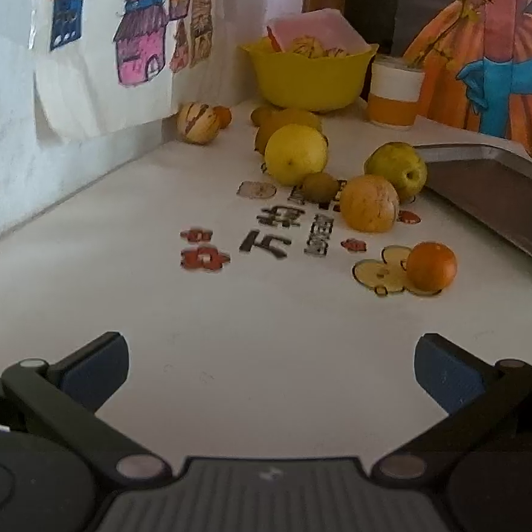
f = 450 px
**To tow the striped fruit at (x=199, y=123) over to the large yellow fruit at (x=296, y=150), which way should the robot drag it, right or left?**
Right.

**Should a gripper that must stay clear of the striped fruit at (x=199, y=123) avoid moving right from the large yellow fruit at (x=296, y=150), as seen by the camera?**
No.

